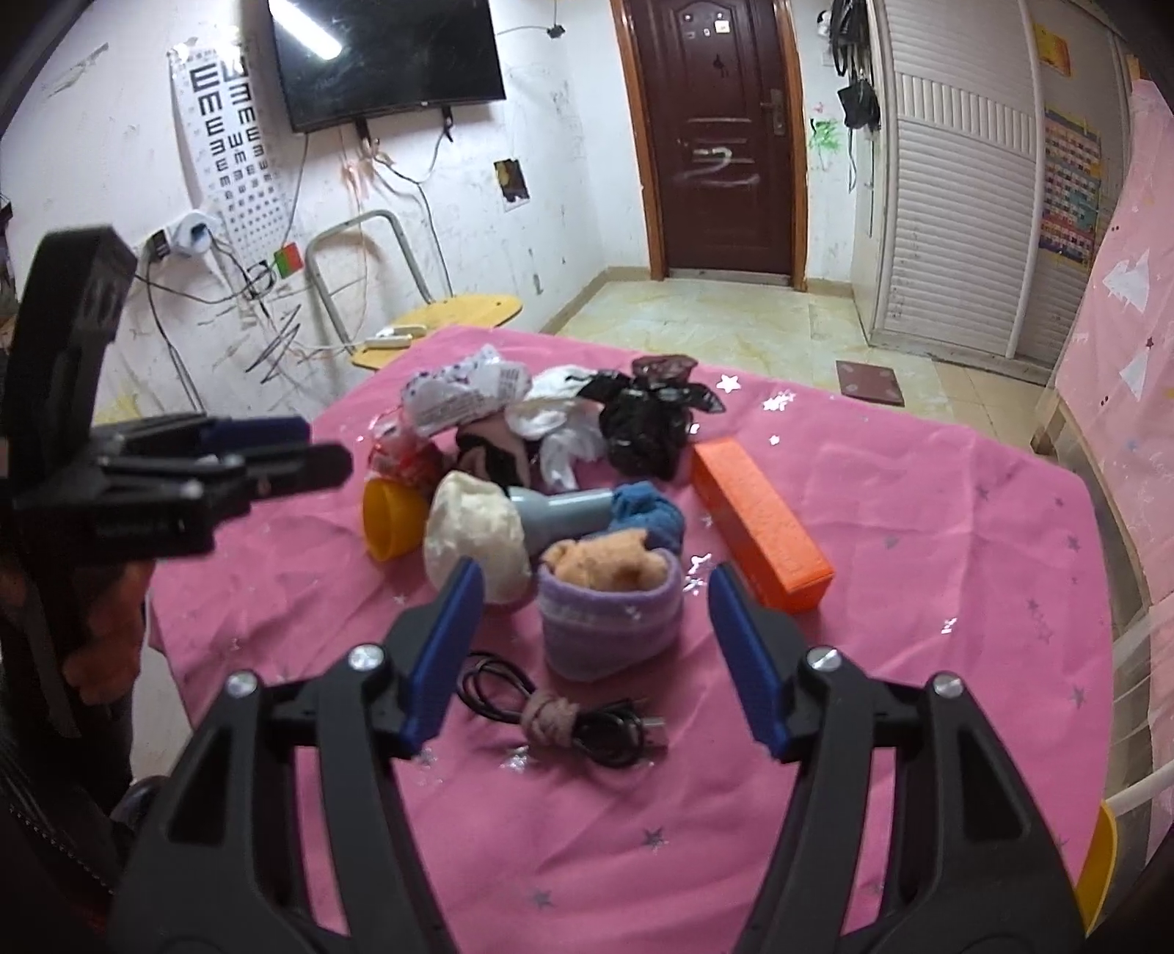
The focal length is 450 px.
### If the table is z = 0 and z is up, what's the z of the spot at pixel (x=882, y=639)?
0.000 m

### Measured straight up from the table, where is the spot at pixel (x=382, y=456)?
0.048 m

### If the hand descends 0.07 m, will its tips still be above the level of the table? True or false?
false

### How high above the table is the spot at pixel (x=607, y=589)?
0.037 m

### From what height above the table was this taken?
0.166 m

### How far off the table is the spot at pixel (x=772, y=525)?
0.022 m

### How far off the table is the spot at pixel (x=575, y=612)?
0.034 m

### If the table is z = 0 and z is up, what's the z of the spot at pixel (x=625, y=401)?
0.032 m

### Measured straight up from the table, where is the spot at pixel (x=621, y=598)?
0.039 m

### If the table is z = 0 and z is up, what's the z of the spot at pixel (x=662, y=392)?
0.033 m

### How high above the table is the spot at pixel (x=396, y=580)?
0.000 m

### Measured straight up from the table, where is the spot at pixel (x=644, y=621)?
0.032 m

